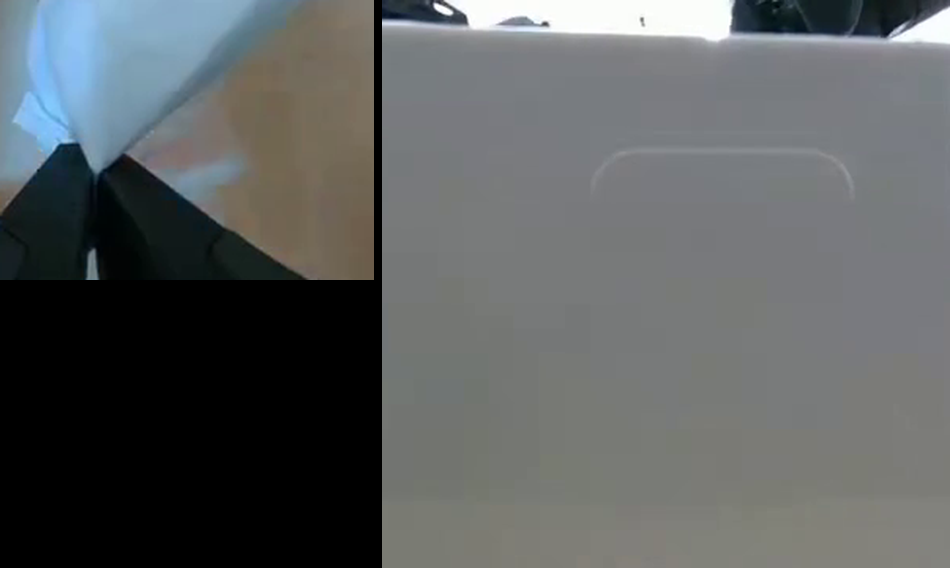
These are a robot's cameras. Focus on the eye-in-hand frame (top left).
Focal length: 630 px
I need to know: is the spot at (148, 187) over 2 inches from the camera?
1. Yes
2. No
1. Yes
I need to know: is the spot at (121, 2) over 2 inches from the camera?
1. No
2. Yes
2. Yes
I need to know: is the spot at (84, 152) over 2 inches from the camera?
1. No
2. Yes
2. Yes
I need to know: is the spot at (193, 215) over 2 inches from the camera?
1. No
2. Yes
2. Yes
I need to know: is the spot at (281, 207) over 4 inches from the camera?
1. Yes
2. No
1. Yes
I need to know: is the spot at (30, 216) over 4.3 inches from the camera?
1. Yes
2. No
2. No
